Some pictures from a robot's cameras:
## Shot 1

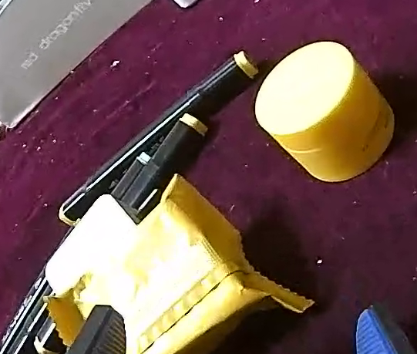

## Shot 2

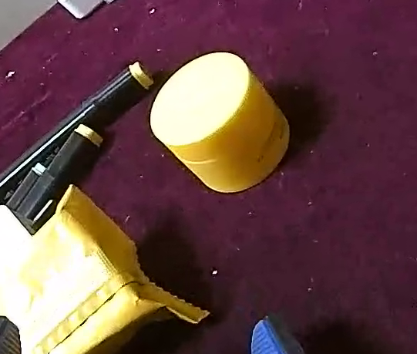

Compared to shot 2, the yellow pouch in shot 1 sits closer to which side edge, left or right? right
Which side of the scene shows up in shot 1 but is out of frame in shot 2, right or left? left
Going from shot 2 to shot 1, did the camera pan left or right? left
